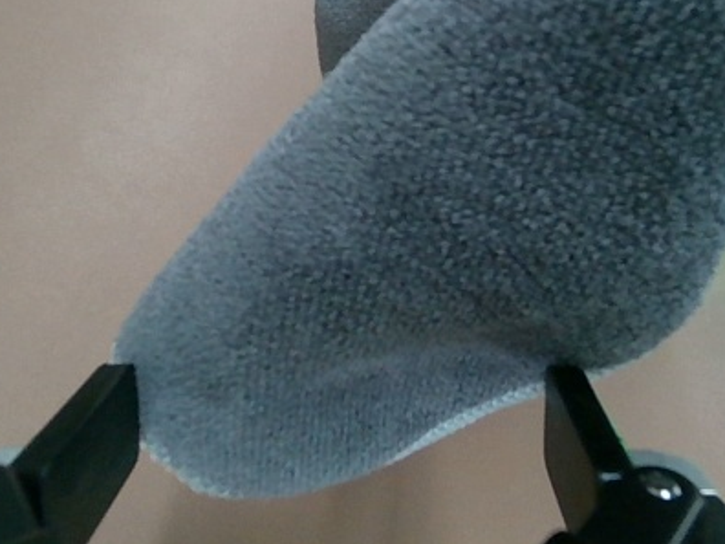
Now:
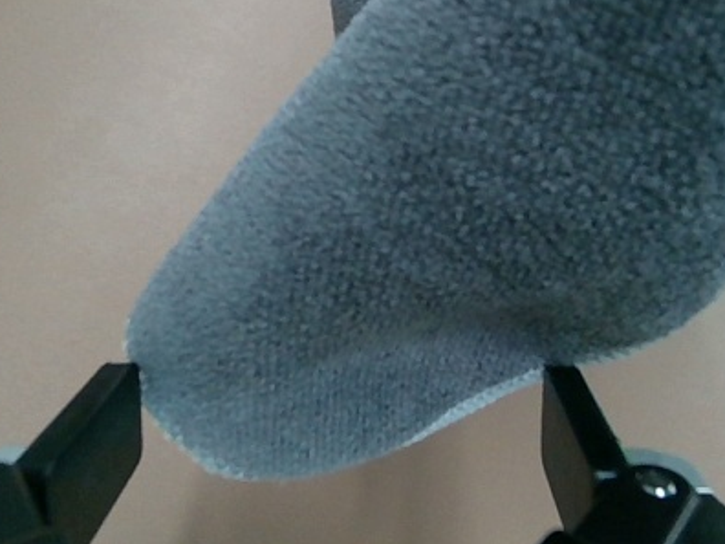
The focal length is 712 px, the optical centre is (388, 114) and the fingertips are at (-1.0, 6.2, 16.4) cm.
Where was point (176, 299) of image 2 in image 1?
[166, 325]
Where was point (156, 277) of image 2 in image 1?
[144, 302]
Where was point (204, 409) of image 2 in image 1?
[192, 431]
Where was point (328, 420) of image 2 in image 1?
[313, 440]
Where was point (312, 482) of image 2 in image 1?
[291, 500]
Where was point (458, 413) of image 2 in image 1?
[439, 432]
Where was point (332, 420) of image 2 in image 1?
[317, 440]
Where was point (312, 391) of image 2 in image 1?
[298, 412]
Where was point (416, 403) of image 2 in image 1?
[398, 424]
